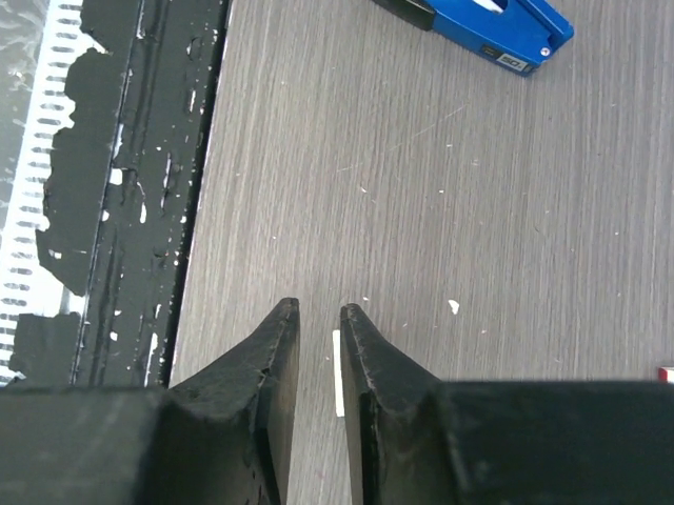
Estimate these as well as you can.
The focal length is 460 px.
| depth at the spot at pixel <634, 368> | 12.7 inches. |
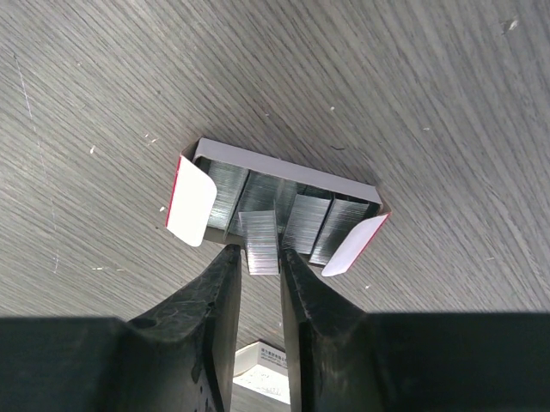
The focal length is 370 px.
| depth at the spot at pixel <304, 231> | 5.5 inches. |
